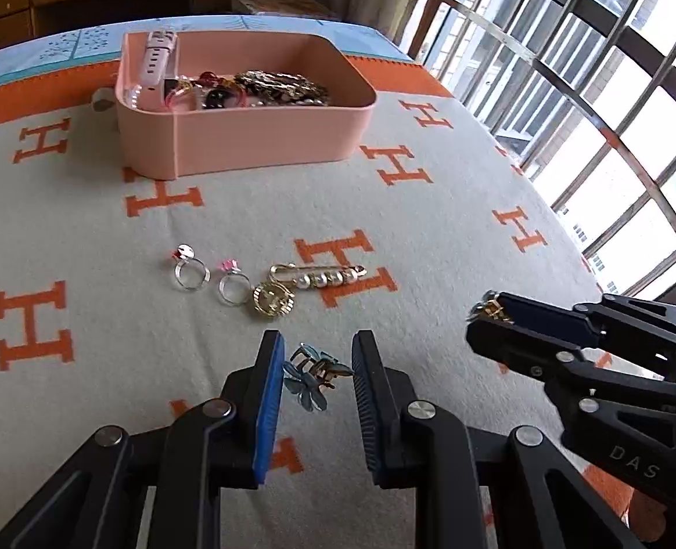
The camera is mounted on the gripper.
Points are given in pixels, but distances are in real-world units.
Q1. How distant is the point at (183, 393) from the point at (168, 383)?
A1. 0.008 meters

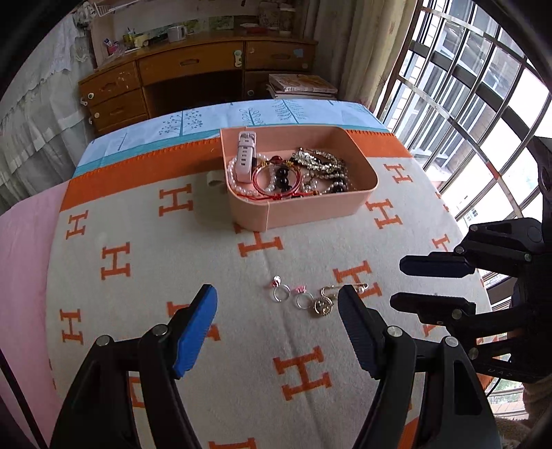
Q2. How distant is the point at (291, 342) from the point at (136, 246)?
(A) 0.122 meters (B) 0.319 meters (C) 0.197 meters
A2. C

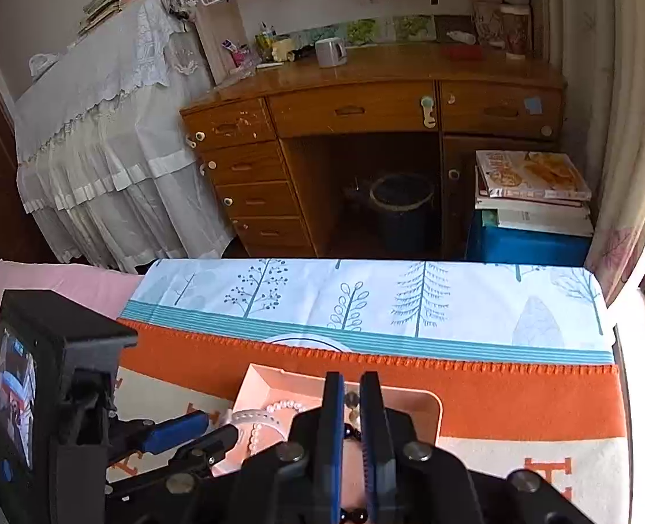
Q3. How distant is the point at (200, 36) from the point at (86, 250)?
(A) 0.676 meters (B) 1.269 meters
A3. B

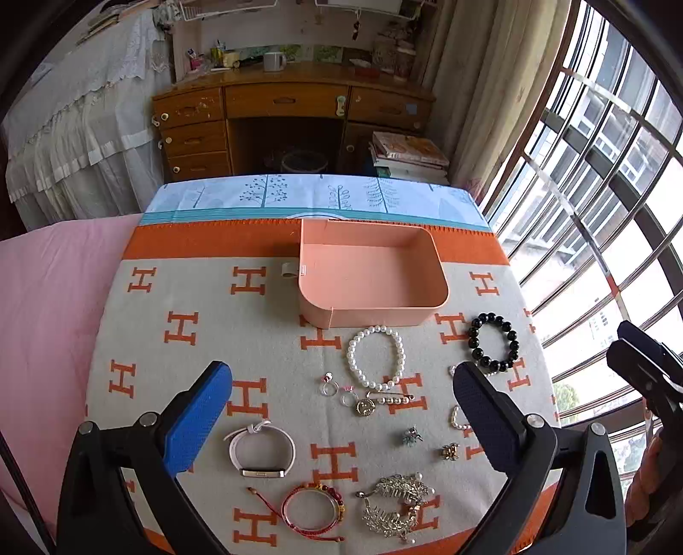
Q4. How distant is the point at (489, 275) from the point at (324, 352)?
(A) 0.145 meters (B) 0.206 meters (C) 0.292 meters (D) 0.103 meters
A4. C

